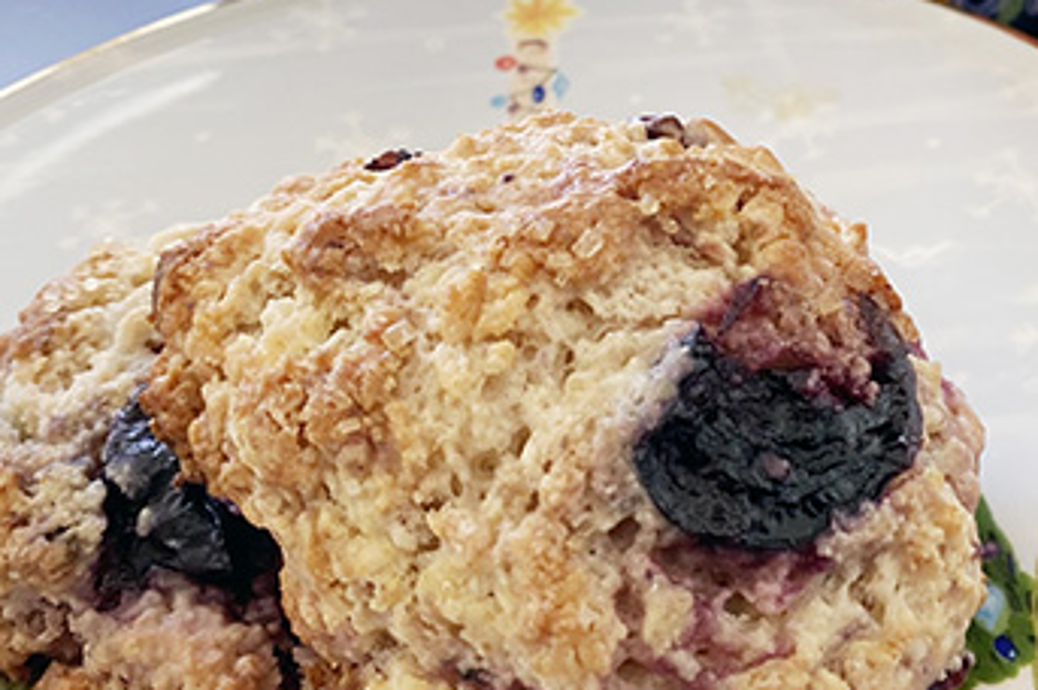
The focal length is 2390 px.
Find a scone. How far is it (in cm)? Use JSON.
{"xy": [579, 473], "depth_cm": 25.1}
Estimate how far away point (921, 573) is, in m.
0.260
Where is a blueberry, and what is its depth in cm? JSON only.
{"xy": [779, 443], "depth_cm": 25.7}
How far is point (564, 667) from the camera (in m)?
0.248
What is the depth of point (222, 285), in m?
0.273
